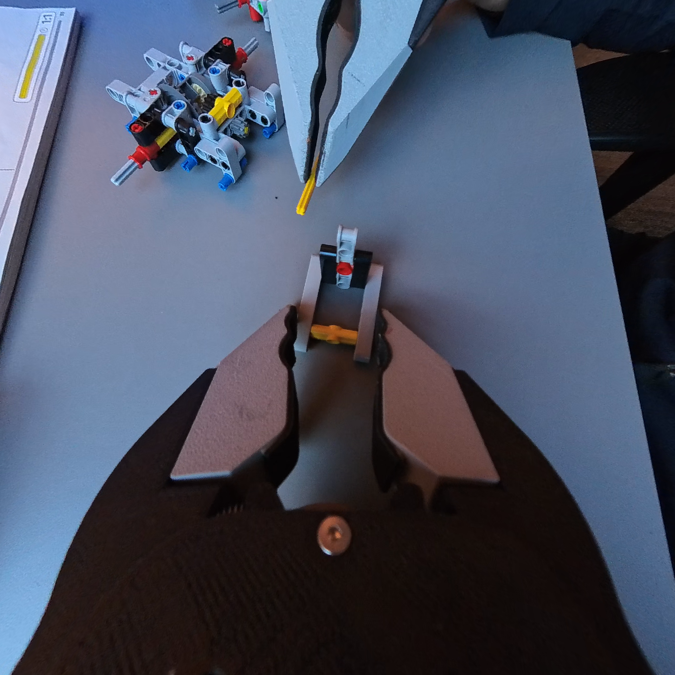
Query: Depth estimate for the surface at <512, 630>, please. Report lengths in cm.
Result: Roughly 4.0 cm
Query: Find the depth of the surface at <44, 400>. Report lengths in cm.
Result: Roughly 13.6 cm
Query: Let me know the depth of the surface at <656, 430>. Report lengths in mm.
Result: Roughly 191 mm
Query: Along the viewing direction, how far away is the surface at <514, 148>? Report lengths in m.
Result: Roughly 0.191 m
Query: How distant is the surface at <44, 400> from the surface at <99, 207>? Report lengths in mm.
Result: Roughly 109 mm
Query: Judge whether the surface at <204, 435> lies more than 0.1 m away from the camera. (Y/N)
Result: N
